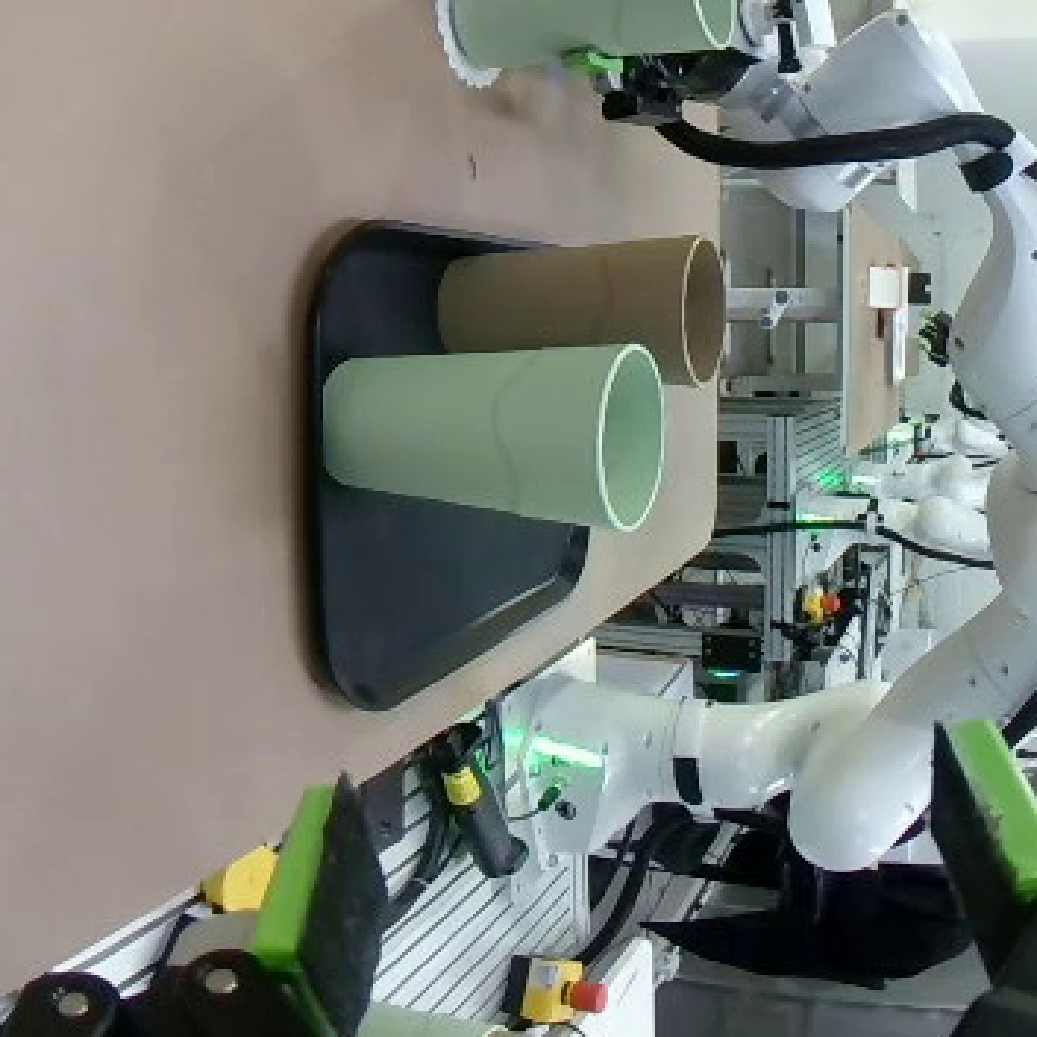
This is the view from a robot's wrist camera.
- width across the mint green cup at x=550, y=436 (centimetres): 6.7
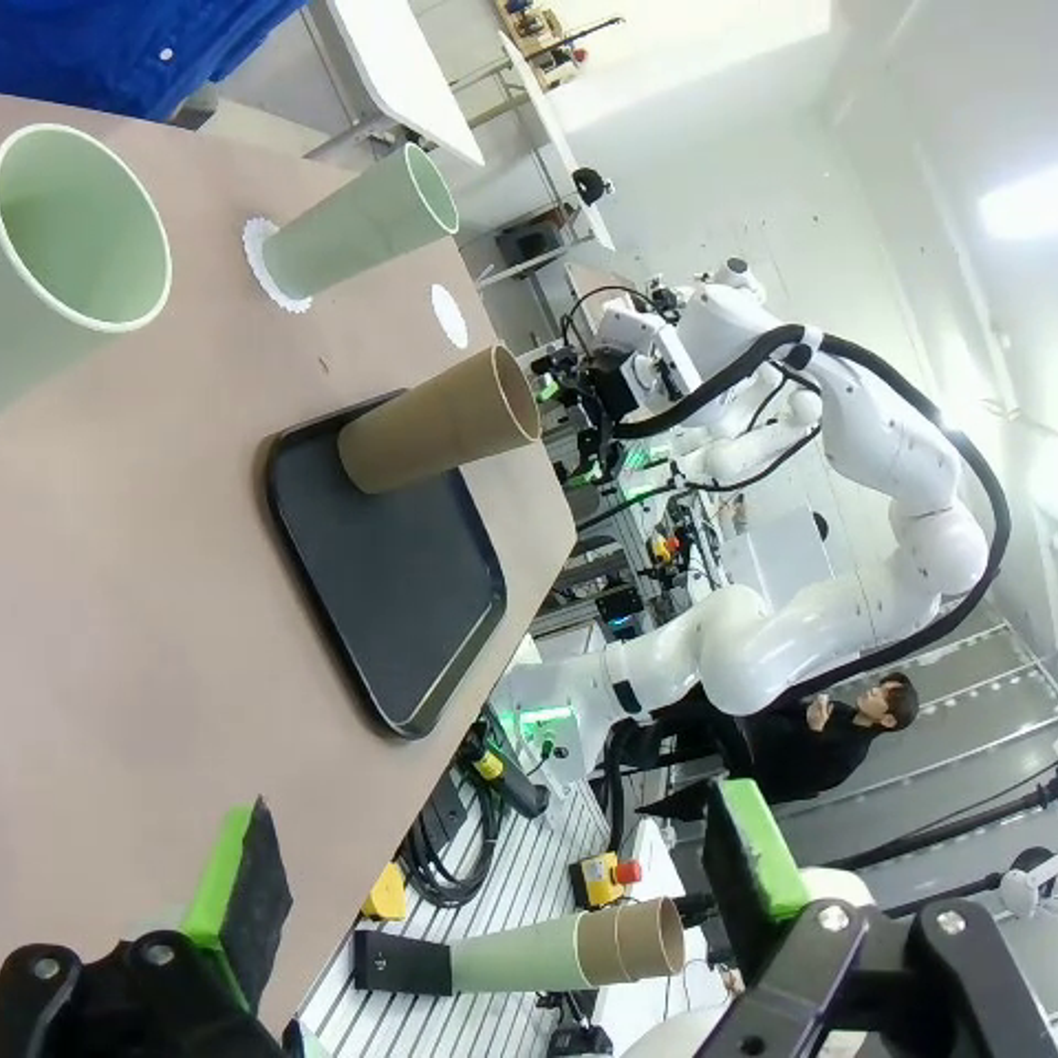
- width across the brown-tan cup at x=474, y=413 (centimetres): 7.2
